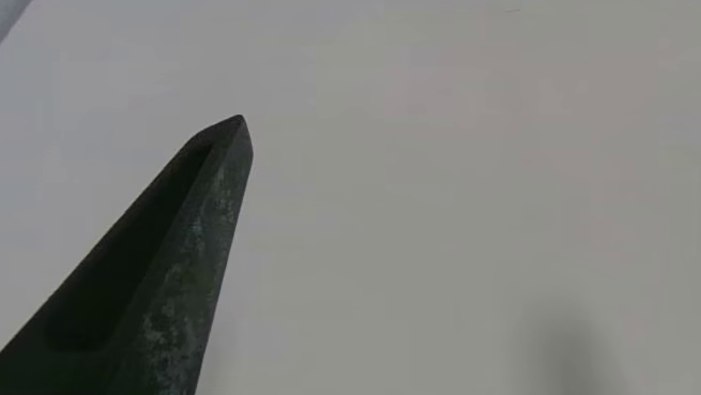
pixel (149, 294)-pixel (579, 186) closer to camera = Pixel (149, 294).
distance to pixel (159, 71) minus distance to pixel (230, 170) = 22.5 cm.
farther item, pixel (518, 50) vs pixel (630, 366) = Pixel (518, 50).
point-to-point distance pixel (630, 366)–pixel (518, 50) = 14.7 cm.
